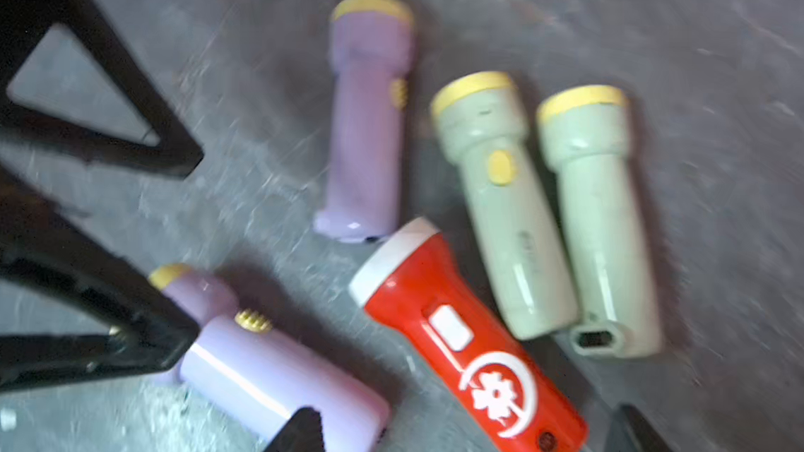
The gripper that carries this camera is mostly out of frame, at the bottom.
[request] What do the fingertips have to move, sideways, up/down and forward/back, to reach the lilac flashlight at 374,20 in meters? No need to be exact.
[reply] left: 0.05 / up: 0.04 / forward: 0.19
[request] How far does the red flashlight at 411,291 sit to either side of the jaws in meters? No need to be exact.
[reply] left: 0.02
[request] Distance from the jaw tips to the red flashlight at 411,291 along the approach axis in meters? No need to be exact. Just the number.
[reply] 0.10
